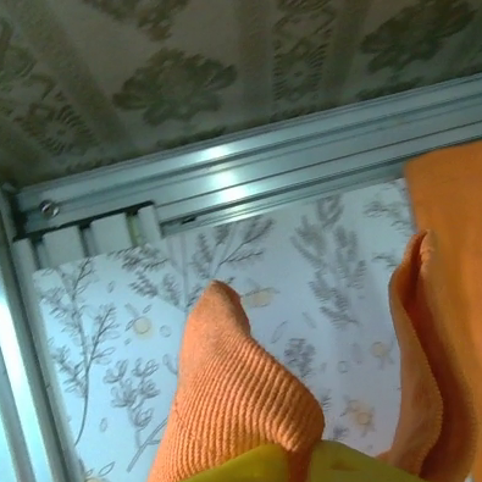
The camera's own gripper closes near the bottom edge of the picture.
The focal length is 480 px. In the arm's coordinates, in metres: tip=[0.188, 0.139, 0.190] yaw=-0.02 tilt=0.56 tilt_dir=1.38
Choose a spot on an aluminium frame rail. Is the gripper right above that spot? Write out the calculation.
Aluminium frame rail: pixel (261, 159)
Going straight down, the gripper lands at: (263, 385)
Error right in the image ≈ 0.002 m
Error up in the image ≈ 0.144 m
Image right, in the arm's axes = (cos(yaw), sin(yaw)) = (cos(-0.02), sin(-0.02)) = (1.000, -0.020)
Image up, in the arm's axes = (-sin(yaw), cos(yaw)) = (0.020, 1.000)
Move = error right × image right + error up × image up = 0.002 × (1.000, -0.020) + 0.144 × (0.020, 1.000) = (0.005, 0.144) m
Target = tip + move = (0.188, 0.139) + (0.005, 0.144) = (0.193, 0.283) m
Distance to move = √(0.005² + 0.144²) = 0.144 m
Lined up (within 0.02 m)? 0.144 ≥ 0.02, so no
